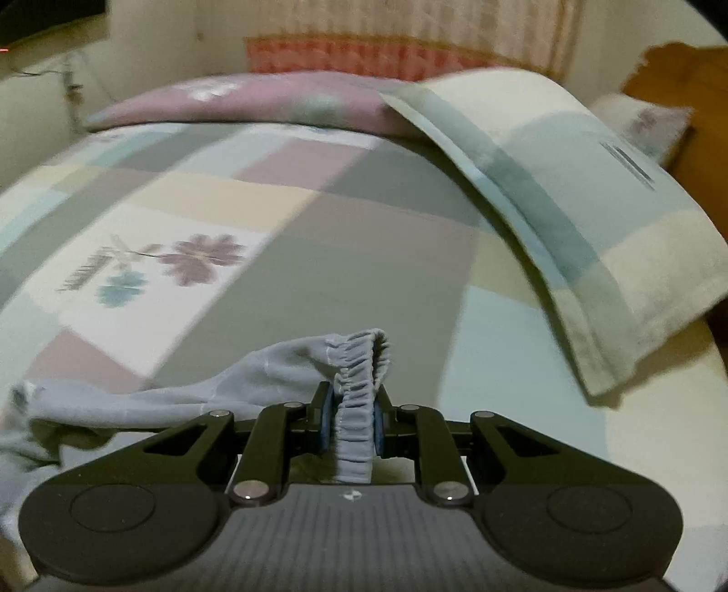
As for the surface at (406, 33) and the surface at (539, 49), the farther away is the surface at (406, 33).
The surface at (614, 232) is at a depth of 0.3m.
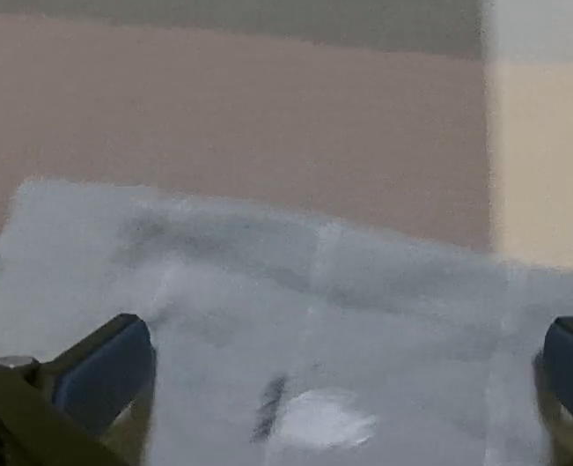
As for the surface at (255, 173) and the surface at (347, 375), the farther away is the surface at (255, 173).
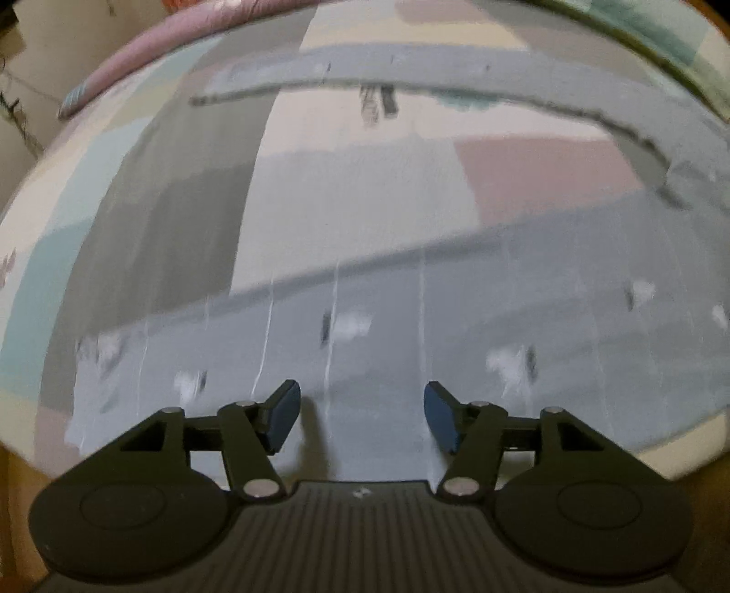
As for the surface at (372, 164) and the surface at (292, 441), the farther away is the surface at (372, 164).
